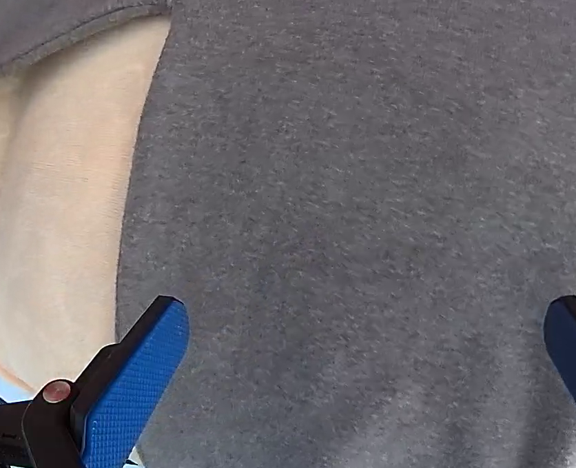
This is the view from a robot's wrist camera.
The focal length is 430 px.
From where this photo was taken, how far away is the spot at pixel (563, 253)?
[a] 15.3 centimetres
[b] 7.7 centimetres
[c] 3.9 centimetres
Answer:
[a]
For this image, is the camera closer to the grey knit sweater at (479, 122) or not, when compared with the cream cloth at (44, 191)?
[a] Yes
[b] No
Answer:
[a]
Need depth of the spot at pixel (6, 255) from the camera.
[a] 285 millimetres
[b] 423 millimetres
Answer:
[a]
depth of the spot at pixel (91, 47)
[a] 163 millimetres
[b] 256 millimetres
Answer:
[b]
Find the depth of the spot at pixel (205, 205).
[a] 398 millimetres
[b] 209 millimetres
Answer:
[b]
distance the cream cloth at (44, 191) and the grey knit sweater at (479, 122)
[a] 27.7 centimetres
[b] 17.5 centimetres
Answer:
[a]
